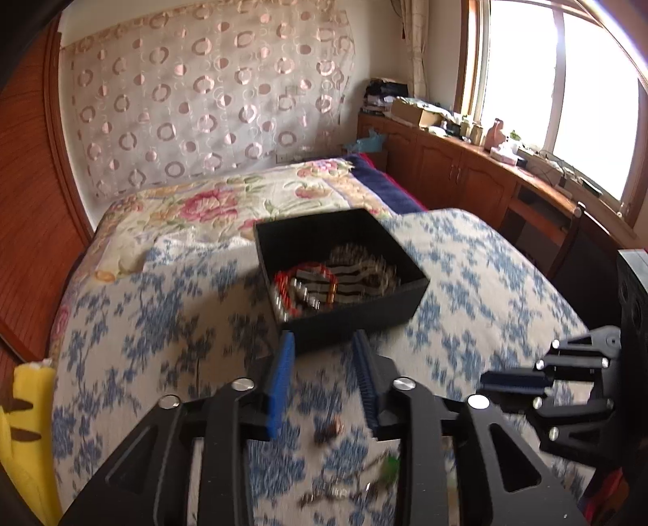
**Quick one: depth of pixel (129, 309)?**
roughly 222mm

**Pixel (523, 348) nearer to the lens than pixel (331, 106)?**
yes

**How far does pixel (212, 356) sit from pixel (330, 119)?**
roughly 2115mm

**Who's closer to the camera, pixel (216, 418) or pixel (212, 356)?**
pixel (216, 418)

